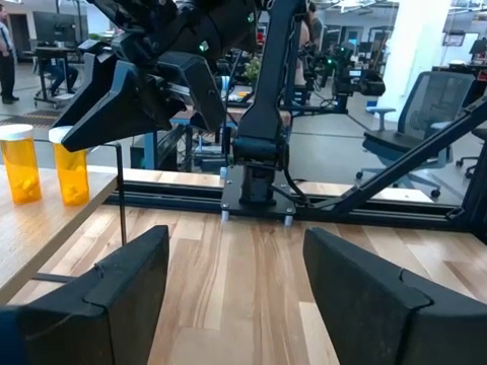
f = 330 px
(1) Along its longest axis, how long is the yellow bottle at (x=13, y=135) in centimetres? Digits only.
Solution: 6.5
